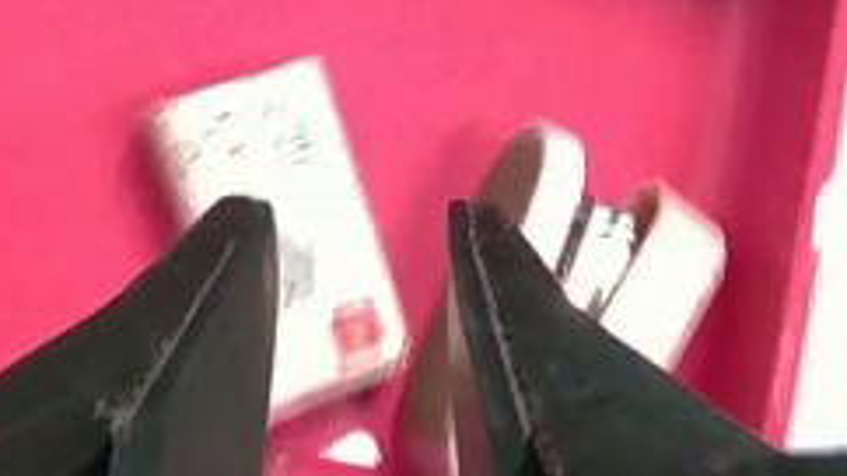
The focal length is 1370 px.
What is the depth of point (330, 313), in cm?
23.2
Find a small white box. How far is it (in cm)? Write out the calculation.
Pixel: (257, 134)
Edges: (230, 83), (335, 398)
Apparent size = sqrt((335 - 230)**2 + (398 - 83)**2) = 332 px
Actual size ~ 5.6 cm
Depth = focal length * actual size / apparent size = 1370 * 5.6 / 332 = 23.1 cm
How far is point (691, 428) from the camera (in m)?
0.084
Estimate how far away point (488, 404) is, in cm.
9.3
